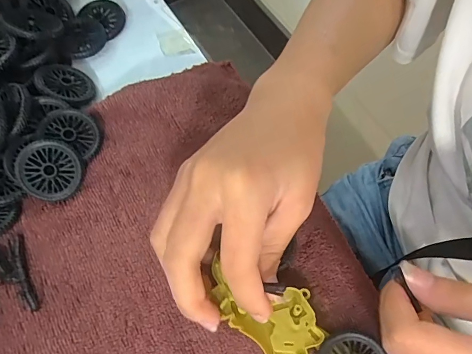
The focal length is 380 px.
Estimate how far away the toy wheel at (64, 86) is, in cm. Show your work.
Opposite edges: (34, 72), (96, 97)
Physical size ≈ 4.7 cm
Apparent size = √((96 − 34)² + (97 − 72)²) = 67 px
Distance from the camera = focal length × physical size / apparent size = 380 × 4.7 / 67 = 26.7 cm
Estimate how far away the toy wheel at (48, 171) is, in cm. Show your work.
Opposite edges: (13, 171), (83, 171)
Physical size ≈ 4.4 cm
Apparent size = 83 − 13 = 70 px
Distance from the camera = focal length × physical size / apparent size = 380 × 4.4 / 70 = 23.9 cm
